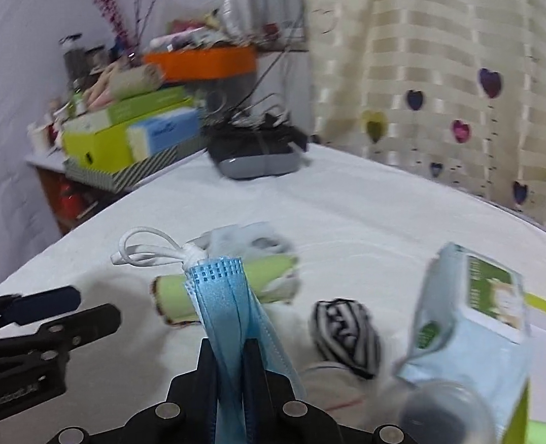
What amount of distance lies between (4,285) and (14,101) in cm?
84.7

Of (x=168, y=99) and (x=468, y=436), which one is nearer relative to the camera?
(x=468, y=436)

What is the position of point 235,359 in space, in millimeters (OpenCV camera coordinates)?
(-13, 50, 106)

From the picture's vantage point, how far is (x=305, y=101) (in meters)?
0.77

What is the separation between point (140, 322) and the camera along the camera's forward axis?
0.25m

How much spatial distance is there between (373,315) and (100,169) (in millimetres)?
520

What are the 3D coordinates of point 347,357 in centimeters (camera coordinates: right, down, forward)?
(5.6, 9.3, 20.3)

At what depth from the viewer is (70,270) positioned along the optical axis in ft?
1.00

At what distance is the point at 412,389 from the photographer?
0.20 meters

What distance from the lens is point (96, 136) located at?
0.49 meters

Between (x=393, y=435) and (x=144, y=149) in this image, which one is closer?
(x=393, y=435)

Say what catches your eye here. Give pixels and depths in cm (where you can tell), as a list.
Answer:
- clear round cap [446, 422]
- curtain [482, 57]
- folded blue face mask [228, 306]: 11.3 cm
- cluttered shelf [127, 133]: 53.6 cm

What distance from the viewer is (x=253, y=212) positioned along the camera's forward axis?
0.40 m

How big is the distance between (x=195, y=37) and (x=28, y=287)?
2.228 ft

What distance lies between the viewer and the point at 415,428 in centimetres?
12.5

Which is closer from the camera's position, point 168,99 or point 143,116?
point 143,116

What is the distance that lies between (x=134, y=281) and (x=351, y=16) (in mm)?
598

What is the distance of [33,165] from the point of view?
86.2 centimetres
